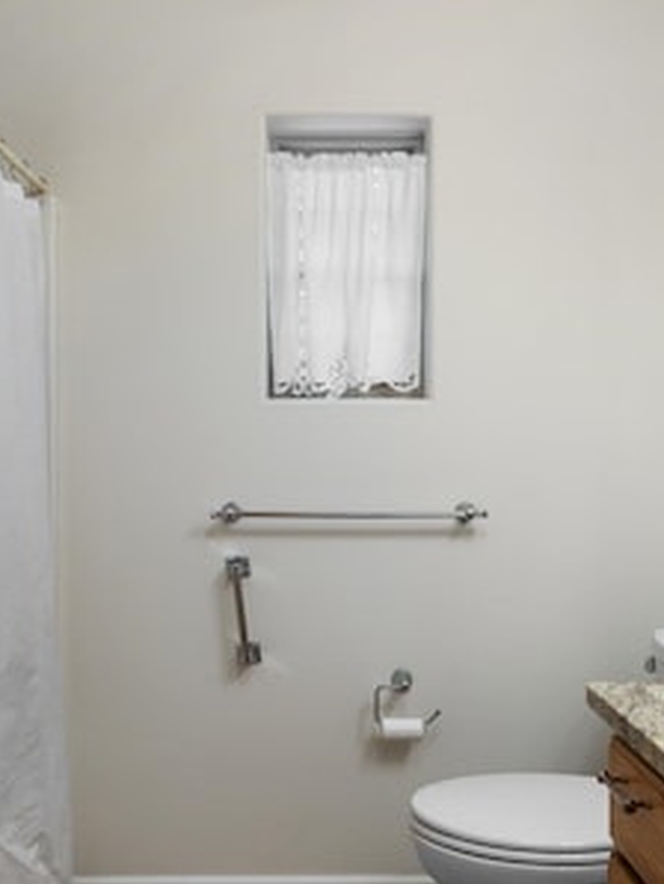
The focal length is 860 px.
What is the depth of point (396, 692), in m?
2.193
